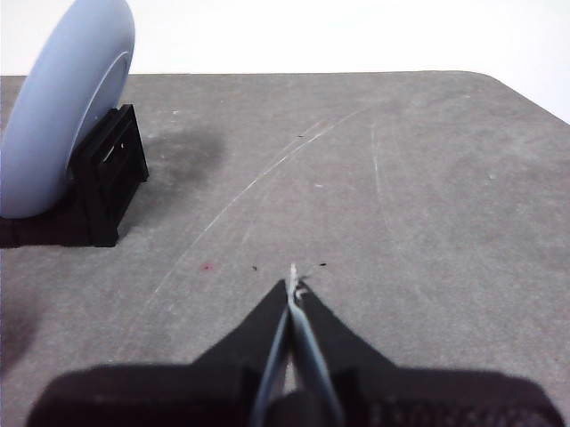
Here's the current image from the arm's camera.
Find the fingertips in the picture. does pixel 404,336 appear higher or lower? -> In the picture, pixel 404,336 appears lower than the fingertips.
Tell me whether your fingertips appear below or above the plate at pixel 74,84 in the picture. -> The fingertips appear below the plate at pixel 74,84 in the picture.
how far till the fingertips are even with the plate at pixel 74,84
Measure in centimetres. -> Moving straight along its axis, the tool tip reaches the level of the plate at pixel 74,84 after 14.9 cm.
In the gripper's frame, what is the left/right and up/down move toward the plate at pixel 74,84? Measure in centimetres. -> In gripper coordinates, pointing the fingers straight at the plate at pixel 74,84 calls for a shift of 13.6 cm to the left and 5.6 cm up.
